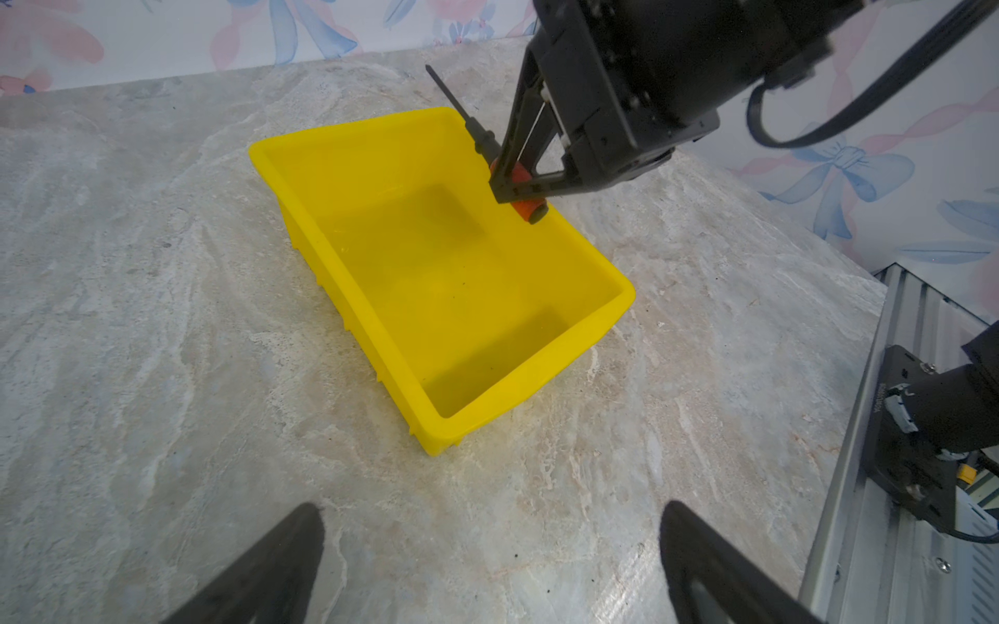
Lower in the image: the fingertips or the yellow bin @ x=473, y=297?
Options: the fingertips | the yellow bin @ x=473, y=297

the fingertips

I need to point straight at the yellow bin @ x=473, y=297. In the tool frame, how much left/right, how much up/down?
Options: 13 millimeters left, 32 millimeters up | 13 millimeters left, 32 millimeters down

13 millimeters left, 32 millimeters down

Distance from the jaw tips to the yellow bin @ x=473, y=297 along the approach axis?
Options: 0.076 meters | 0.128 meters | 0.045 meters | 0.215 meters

0.215 meters

